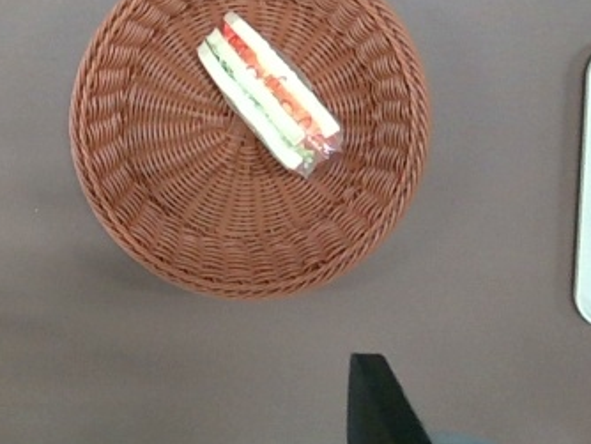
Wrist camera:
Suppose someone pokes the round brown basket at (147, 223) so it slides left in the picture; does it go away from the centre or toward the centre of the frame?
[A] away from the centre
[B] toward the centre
A
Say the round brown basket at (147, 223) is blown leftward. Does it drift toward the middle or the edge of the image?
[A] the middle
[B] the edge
B
